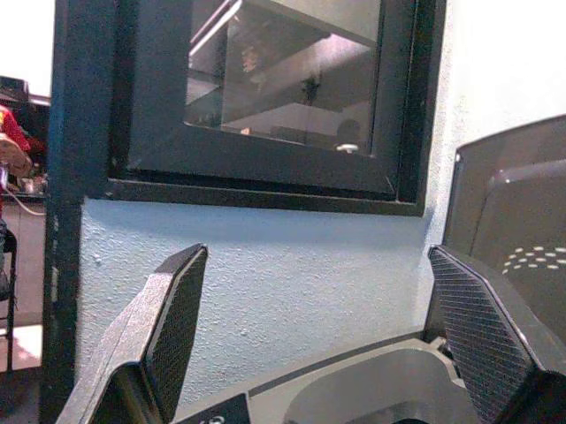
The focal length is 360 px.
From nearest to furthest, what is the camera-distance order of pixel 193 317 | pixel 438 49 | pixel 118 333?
pixel 118 333 → pixel 193 317 → pixel 438 49

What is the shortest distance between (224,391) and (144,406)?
0.304m

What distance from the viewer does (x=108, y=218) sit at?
1.346 ft

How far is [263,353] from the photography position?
0.544m

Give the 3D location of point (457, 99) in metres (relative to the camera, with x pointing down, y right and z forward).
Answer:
(-0.203, 0.324, 0.674)

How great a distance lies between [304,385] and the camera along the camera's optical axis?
0.361m

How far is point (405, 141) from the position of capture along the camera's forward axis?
69.1cm

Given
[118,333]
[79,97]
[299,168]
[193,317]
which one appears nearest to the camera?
[118,333]

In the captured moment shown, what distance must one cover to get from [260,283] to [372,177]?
29.2cm

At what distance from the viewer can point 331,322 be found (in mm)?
610

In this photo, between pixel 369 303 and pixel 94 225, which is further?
pixel 369 303

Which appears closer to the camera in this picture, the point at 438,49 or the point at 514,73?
the point at 514,73

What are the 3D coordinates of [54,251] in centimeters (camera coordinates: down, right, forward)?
(4.7, -24.7, 38.3)

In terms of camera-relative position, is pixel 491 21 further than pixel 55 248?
Yes

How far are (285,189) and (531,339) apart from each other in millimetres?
496

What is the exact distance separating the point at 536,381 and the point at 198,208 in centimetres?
43.4

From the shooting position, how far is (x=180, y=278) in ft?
0.286

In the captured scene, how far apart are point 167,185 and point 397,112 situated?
1.522 feet

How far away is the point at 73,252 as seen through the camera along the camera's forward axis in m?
0.393

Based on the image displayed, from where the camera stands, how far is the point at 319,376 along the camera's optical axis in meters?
0.375

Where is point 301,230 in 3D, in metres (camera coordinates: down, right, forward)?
(0.036, 0.025, 0.561)

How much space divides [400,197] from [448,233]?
0.742ft

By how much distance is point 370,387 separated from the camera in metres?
0.405
